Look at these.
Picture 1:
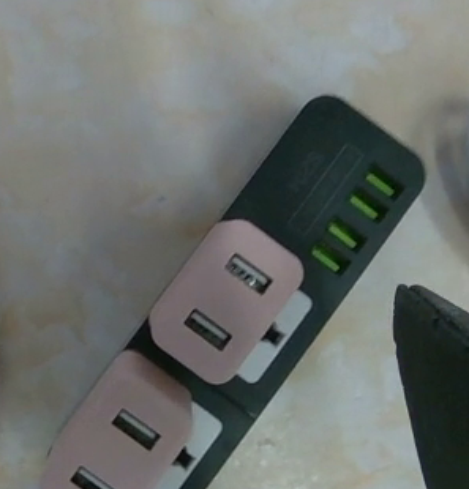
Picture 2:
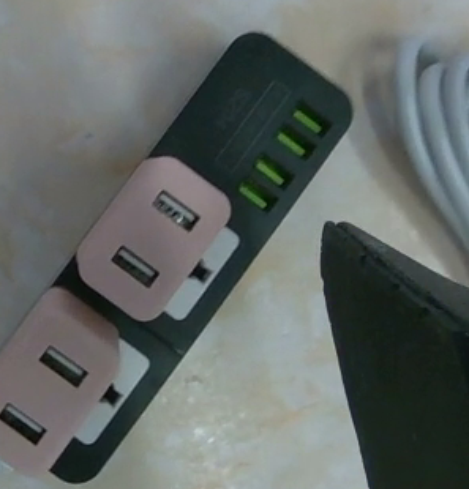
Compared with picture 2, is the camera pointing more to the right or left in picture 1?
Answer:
left
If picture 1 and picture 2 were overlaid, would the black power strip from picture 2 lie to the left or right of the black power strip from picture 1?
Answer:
left
